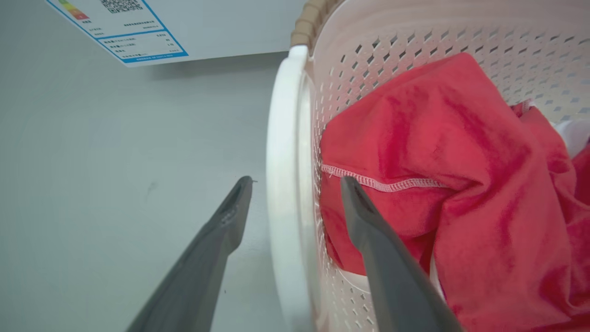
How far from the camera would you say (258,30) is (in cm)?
21.1

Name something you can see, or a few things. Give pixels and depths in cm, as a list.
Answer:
- label sticker [124,28]: 19.4 cm
- handle [311,23]: 10.1 cm

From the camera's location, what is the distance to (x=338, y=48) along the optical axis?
14.0cm

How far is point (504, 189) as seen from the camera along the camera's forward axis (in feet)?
0.43

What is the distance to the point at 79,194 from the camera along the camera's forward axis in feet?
0.84

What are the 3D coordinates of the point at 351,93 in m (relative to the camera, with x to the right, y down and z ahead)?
(0.044, -0.065, 0.177)

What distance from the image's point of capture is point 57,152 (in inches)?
10.45

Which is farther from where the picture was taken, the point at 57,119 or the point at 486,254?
the point at 57,119

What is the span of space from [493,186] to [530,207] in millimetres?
25

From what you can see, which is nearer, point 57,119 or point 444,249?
point 444,249

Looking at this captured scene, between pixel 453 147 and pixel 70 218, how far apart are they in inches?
15.19

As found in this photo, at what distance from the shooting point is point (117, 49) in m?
0.22

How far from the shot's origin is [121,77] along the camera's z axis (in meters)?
0.28

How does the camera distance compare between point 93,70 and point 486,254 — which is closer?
point 486,254

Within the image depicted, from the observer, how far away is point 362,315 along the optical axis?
0.17 m

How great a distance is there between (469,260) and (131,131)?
1.157ft

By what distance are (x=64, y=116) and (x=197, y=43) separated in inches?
8.45

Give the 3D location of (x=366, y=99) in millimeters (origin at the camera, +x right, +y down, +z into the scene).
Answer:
(55, -59, 172)
